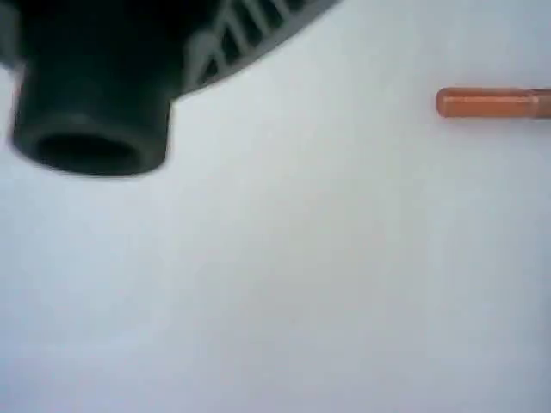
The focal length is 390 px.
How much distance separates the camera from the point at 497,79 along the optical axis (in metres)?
0.257

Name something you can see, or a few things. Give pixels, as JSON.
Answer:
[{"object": "black sleeve", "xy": [90, 113]}]
